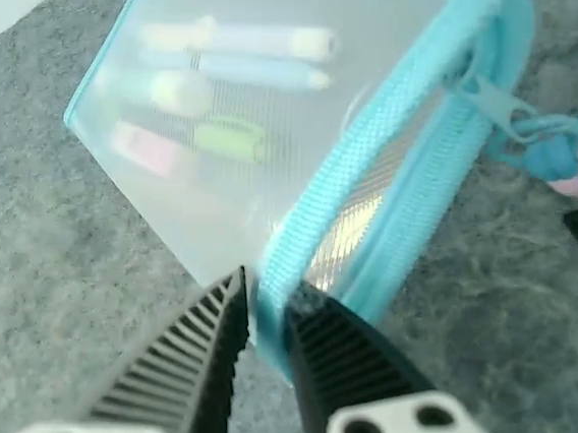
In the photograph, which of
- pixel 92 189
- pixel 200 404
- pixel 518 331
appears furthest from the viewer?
pixel 92 189

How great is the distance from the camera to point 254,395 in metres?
0.173

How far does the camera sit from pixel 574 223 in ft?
0.506

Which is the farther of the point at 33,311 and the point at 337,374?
the point at 33,311

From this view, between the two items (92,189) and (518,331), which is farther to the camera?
(92,189)

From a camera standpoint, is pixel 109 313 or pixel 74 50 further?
pixel 74 50

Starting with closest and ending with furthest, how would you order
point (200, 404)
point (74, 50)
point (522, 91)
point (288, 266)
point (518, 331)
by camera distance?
point (200, 404) < point (288, 266) < point (518, 331) < point (522, 91) < point (74, 50)

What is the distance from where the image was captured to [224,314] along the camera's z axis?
0.106m

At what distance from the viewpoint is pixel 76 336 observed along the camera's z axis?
20.8 cm

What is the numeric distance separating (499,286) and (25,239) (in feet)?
0.744

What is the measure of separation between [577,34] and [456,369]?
14.8cm

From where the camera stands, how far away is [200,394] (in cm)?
8.4

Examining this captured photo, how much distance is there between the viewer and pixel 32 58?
1.031 feet

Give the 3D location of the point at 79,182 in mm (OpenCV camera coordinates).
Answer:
(-112, -18, 248)

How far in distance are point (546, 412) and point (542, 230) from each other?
2.41 inches

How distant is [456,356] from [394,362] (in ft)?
0.260

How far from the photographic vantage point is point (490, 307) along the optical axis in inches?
6.34

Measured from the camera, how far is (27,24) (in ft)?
1.096

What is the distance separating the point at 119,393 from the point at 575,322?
5.59 inches

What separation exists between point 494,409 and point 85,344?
166 mm

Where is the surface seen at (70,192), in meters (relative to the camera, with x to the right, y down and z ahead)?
(-0.117, -0.013, 0.247)

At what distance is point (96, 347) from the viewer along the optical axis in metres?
0.203

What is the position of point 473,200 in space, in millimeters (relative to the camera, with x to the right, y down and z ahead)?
(71, -6, 177)
